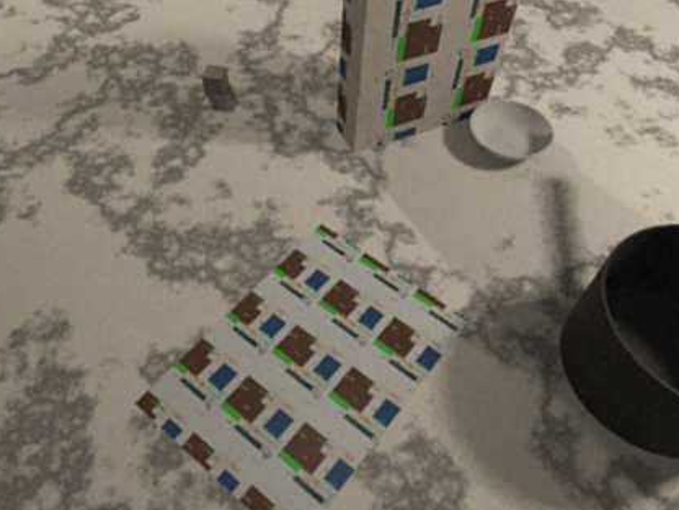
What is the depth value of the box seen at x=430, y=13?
0.651 meters
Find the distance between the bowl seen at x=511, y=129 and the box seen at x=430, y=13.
0.235 meters
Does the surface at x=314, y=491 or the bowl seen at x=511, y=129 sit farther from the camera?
the bowl seen at x=511, y=129
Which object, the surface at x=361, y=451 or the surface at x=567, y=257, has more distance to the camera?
the surface at x=567, y=257
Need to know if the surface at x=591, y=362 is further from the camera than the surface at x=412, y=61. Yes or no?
no
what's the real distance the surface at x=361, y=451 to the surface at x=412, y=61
0.449 meters
